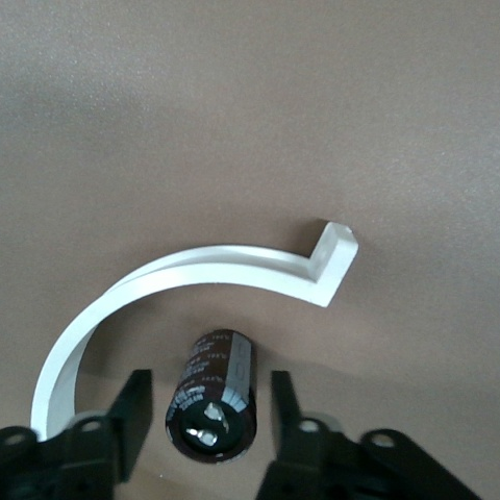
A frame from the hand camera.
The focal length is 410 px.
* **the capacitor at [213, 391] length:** 0.05m
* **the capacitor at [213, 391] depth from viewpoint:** 0.12m
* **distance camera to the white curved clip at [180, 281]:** 0.14m
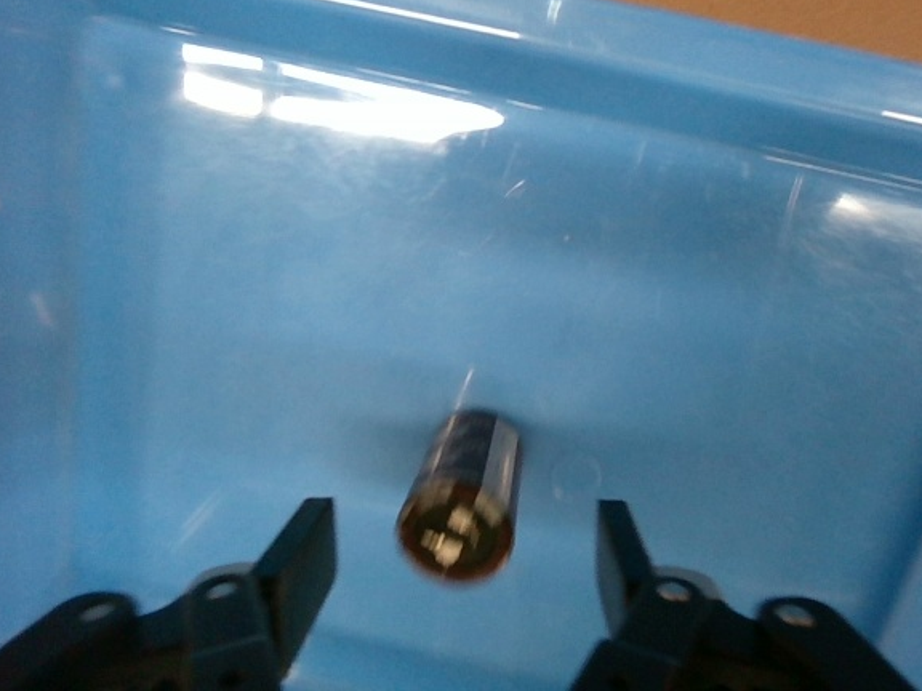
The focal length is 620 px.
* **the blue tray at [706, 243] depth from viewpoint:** 0.18m
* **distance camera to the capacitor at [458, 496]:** 0.15m
